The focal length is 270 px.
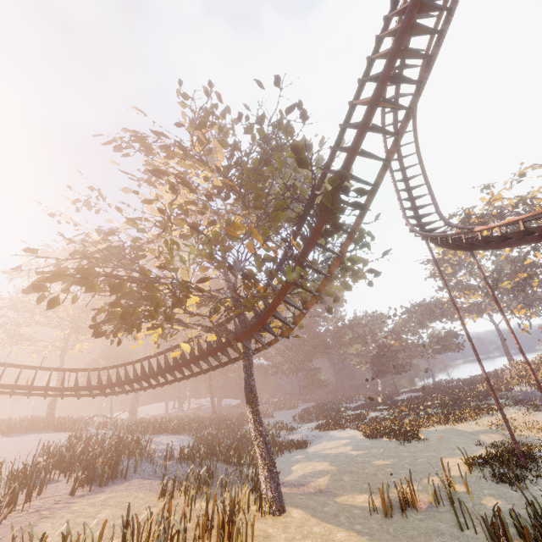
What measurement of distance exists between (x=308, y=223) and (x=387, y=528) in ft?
36.8

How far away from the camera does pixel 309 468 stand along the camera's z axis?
55.7 ft

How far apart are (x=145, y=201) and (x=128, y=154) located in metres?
3.70

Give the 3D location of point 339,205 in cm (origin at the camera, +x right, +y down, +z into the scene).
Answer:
(233, -224, 927)

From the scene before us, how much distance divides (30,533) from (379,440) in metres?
20.9

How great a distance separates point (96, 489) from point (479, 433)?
79.1 feet

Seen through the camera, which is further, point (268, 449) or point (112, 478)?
point (112, 478)

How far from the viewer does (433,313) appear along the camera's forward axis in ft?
208

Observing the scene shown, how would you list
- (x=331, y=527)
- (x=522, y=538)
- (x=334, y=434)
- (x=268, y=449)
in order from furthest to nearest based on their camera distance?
(x=334, y=434) > (x=268, y=449) > (x=331, y=527) > (x=522, y=538)

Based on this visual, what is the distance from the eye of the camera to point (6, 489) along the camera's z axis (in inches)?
477

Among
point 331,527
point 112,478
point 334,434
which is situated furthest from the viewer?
point 334,434

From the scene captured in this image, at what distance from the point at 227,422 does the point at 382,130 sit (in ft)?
134

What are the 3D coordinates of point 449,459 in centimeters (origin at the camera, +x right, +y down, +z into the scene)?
(977, 1033, 1485)

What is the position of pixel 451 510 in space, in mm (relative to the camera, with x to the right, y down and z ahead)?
(6698, 8863, 10039)

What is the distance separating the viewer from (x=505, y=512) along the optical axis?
30.4 ft

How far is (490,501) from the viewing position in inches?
396

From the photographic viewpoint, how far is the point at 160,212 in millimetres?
7516

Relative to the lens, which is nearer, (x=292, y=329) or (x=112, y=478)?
(x=292, y=329)

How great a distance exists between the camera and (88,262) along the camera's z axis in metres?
9.07

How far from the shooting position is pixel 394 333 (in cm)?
6656

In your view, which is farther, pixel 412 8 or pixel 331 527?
pixel 331 527

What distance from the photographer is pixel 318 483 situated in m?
14.2

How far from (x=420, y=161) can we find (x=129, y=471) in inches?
1090
